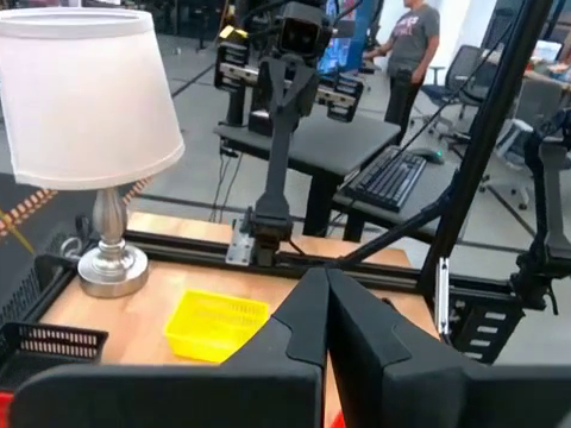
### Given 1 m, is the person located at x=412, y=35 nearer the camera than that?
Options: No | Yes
No

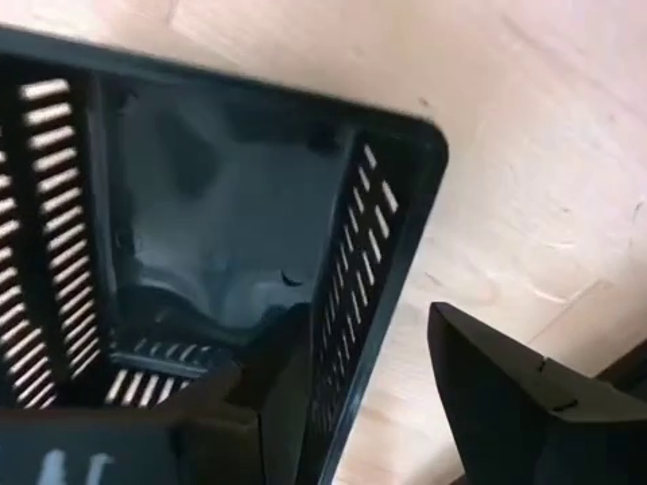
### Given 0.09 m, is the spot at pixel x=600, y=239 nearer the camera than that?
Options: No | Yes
No

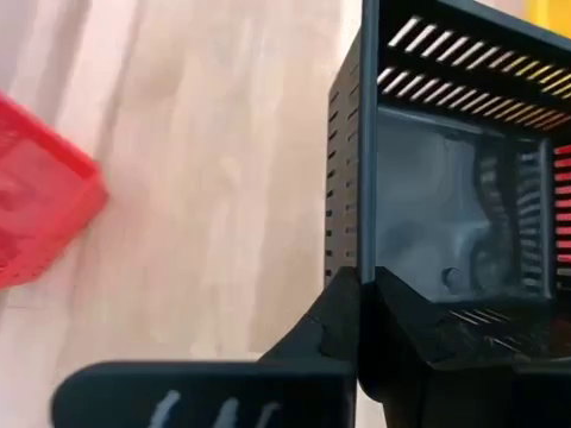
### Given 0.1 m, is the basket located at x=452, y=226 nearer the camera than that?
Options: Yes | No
No

